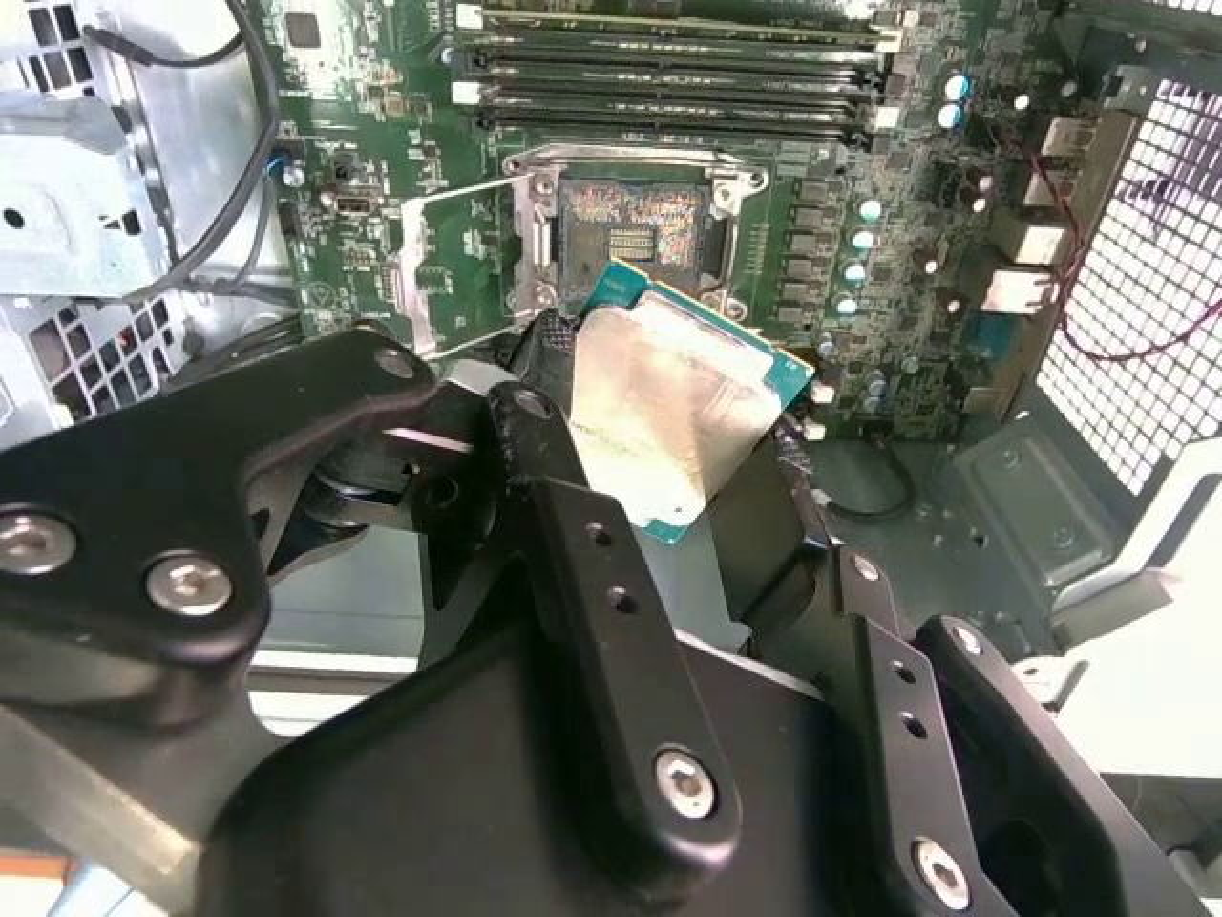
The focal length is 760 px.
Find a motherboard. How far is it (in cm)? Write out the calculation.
Position in the image: (804, 163)
Edge pixels: (279, 219), (1054, 219)
Size in the image = 1054 - 279 = 775 px
Real size ≈ 29.8 cm
Depth = focal length · real size / size in the image = 760 · 29.8 / 775 = 29.2 cm
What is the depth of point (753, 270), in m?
0.314
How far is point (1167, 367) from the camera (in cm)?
22.9
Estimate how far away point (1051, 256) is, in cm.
27.9
